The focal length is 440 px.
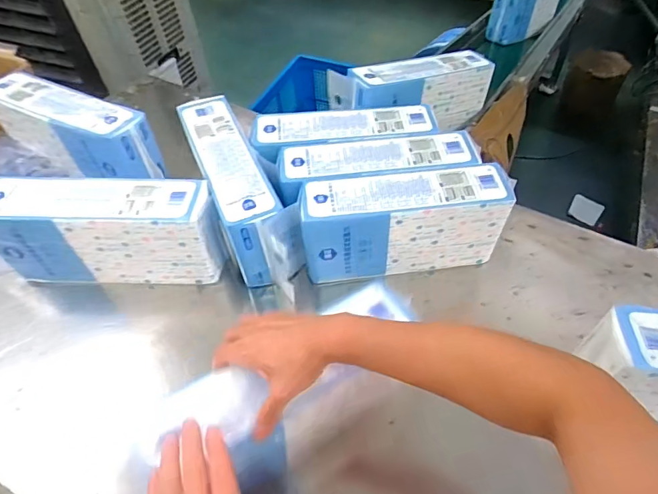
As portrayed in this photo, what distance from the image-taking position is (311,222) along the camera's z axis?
0.63 m

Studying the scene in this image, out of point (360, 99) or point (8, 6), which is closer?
point (360, 99)

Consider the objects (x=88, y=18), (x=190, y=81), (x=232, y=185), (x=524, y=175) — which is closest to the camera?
(x=232, y=185)

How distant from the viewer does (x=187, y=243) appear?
0.68 metres

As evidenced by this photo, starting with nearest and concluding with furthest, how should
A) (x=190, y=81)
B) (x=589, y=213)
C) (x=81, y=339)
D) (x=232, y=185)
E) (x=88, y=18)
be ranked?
(x=232, y=185) → (x=81, y=339) → (x=88, y=18) → (x=190, y=81) → (x=589, y=213)

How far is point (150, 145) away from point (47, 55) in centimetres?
62.4

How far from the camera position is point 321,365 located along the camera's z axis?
404mm

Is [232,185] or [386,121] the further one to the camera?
[386,121]

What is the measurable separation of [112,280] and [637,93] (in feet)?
7.38

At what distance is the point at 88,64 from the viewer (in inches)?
44.83

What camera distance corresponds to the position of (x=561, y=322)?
66.4 centimetres

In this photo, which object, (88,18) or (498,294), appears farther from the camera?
(88,18)

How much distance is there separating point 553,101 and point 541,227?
1706 millimetres

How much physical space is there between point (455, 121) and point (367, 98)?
0.23m

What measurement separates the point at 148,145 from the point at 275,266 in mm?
337

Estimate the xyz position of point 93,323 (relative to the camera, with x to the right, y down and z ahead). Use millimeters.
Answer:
(-390, 127, 774)

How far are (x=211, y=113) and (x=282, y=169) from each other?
0.629 ft

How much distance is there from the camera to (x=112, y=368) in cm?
72.2

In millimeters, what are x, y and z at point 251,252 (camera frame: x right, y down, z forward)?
(-117, 7, 684)

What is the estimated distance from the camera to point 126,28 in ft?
3.83

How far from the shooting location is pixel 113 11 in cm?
112.4

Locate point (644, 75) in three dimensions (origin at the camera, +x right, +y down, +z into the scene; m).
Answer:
(1.446, -0.786, 1.896)

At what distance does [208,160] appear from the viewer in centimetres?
70.8
